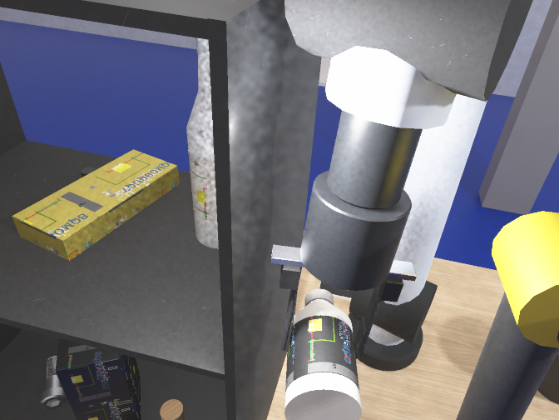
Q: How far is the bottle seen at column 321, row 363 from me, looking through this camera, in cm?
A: Looks like 35.0 centimeters.
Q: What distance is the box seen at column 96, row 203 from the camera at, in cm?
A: That's 51.8 centimeters.
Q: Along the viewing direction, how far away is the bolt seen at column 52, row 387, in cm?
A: Looks like 64.6 centimeters.
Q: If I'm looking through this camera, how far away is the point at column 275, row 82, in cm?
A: Around 31.6 centimeters.
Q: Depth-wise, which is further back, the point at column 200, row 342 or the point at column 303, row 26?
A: Looks like the point at column 200, row 342.
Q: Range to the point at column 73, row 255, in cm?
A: Approximately 48.7 centimeters.
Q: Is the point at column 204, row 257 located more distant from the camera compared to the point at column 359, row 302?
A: nope
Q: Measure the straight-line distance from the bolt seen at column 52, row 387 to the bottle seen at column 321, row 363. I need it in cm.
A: They're about 48.1 centimeters apart.
